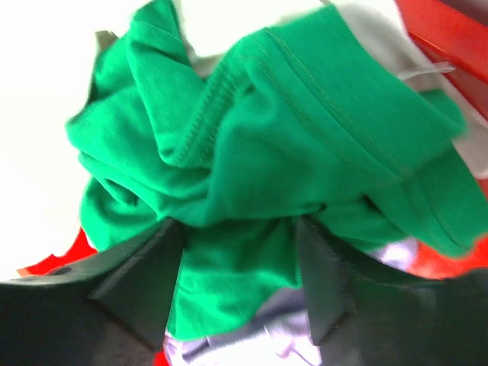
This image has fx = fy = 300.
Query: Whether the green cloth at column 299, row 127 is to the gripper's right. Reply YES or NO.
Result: YES
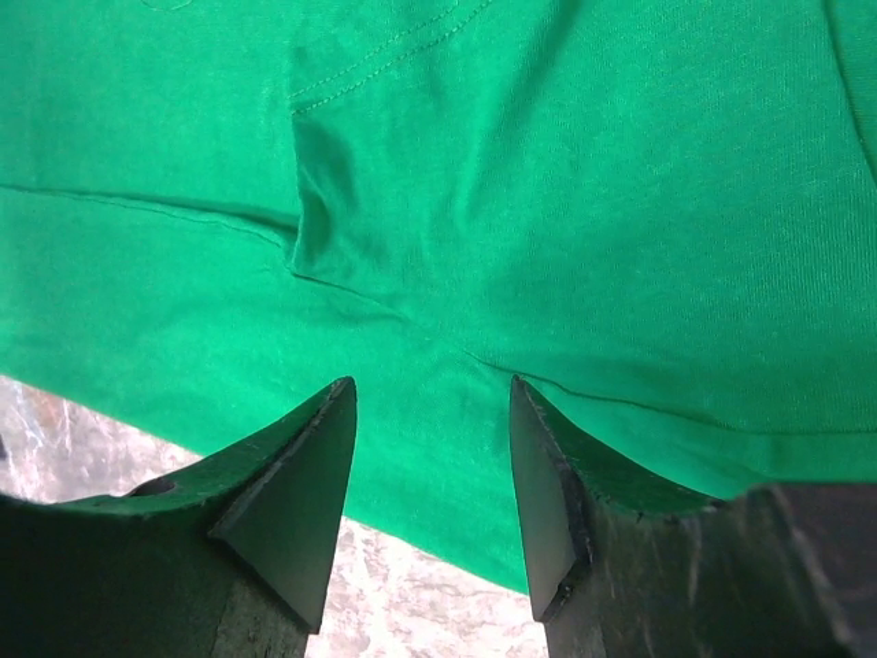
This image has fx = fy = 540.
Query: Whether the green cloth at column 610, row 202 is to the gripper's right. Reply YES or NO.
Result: YES
